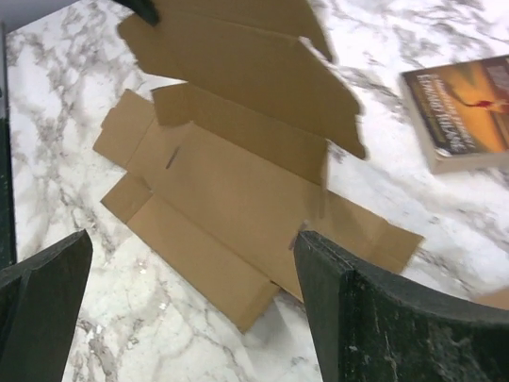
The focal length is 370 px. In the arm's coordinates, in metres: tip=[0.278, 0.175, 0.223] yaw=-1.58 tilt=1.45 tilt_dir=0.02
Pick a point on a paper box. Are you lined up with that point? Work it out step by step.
Paper box: at (222, 159)
Going straight down, the gripper lands at: (253, 339)
Gap right in the image ≈ -0.015 m
Gap up in the image ≈ 0.171 m
Image right, in the arm's axes = (cos(yaw), sin(yaw)) = (cos(-1.58), sin(-1.58)) = (-0.009, -1.000)
Image up, in the arm's axes = (-sin(yaw), cos(yaw)) = (1.000, -0.009)
Move = gap right × image right + gap up × image up = -0.015 × (-0.009, -1.000) + 0.171 × (1.000, -0.009) = (0.171, 0.013) m
Target = tip + move = (0.278, 0.175) + (0.171, 0.013) = (0.449, 0.188) m
Length of the move = √(0.171² + 0.013²) = 0.171 m
Lined up (within 0.02 m)? 0.171 ≥ 0.02, so no
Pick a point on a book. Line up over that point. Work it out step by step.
Book: at (457, 101)
Going straight down, the gripper lands at: (253, 339)
Gap right in the image ≈ 0.227 m
Gap up in the image ≈ 0.209 m
Image right, in the arm's axes = (cos(yaw), sin(yaw)) = (cos(-1.58), sin(-1.58)) = (-0.009, -1.000)
Image up, in the arm's axes = (-sin(yaw), cos(yaw)) = (1.000, -0.009)
Move = gap right × image right + gap up × image up = 0.227 × (-0.009, -1.000) + 0.209 × (1.000, -0.009) = (0.207, -0.229) m
Target = tip + move = (0.278, 0.175) + (0.207, -0.229) = (0.485, -0.054) m
Length of the move = √(0.207² + (-0.229)²) = 0.309 m
Lined up already (within 0.02 m)? 0.309 ≥ 0.02, so no
